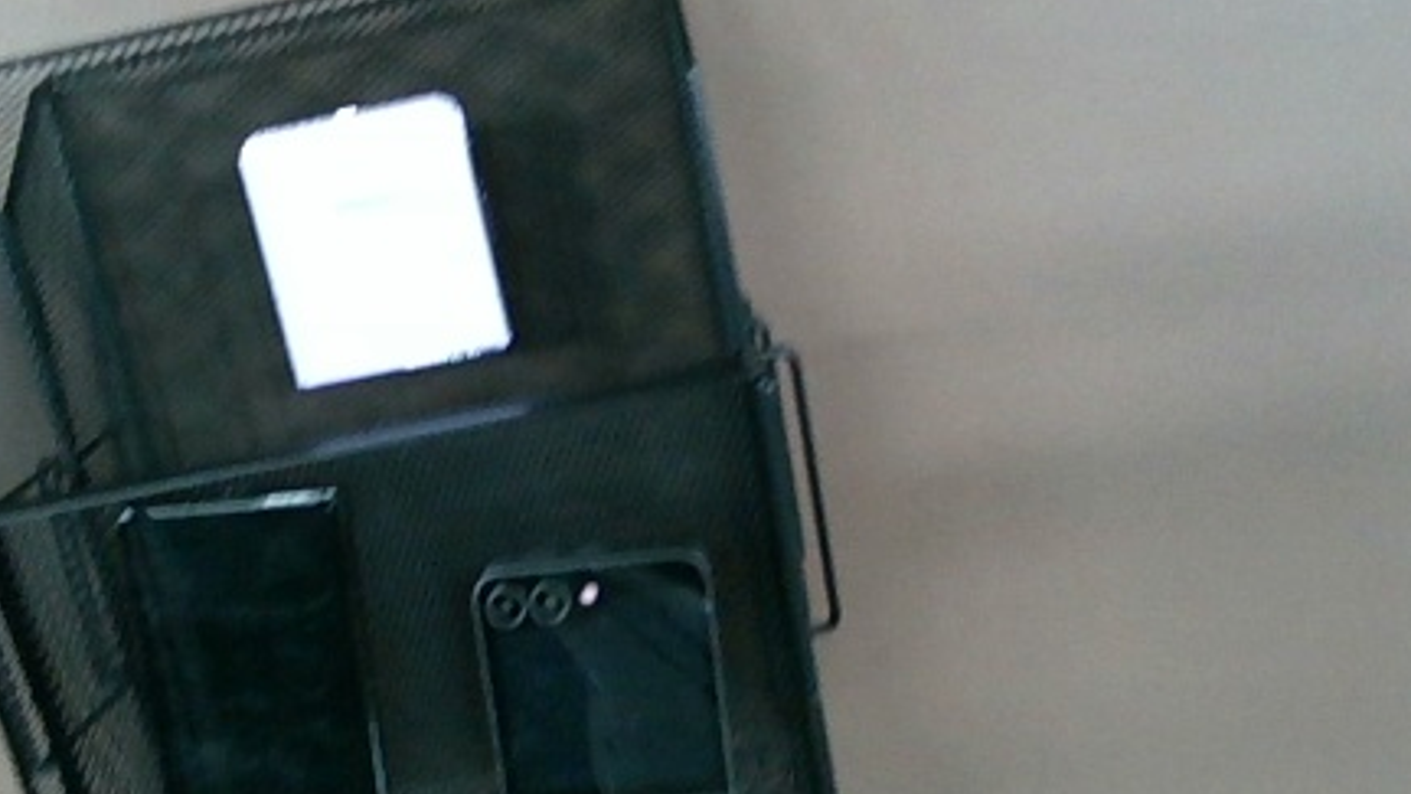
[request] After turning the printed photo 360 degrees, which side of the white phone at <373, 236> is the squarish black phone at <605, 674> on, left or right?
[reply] right
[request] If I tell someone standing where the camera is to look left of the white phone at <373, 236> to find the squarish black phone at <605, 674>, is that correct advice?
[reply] no
